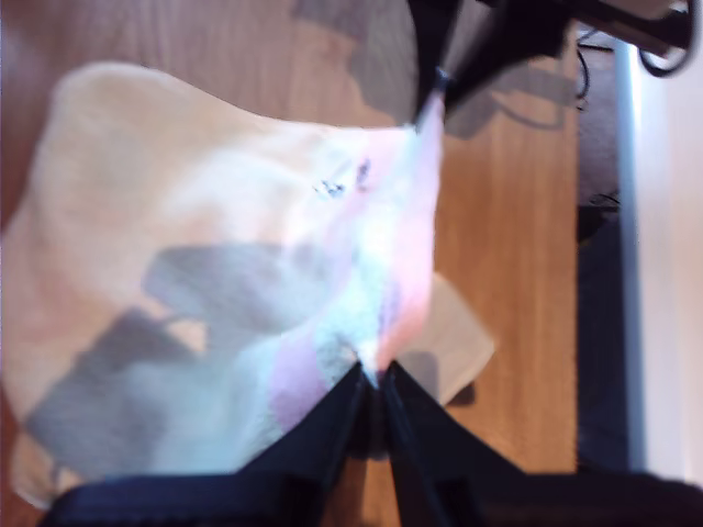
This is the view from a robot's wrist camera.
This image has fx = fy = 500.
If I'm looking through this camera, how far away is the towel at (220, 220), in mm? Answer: The camera is 279 millimetres from the towel at (220, 220).
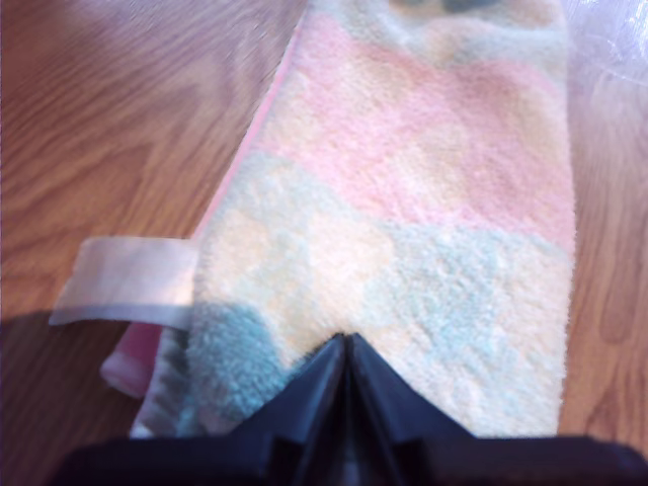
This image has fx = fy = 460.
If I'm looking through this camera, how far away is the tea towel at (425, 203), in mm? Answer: The camera is 163 millimetres from the tea towel at (425, 203).
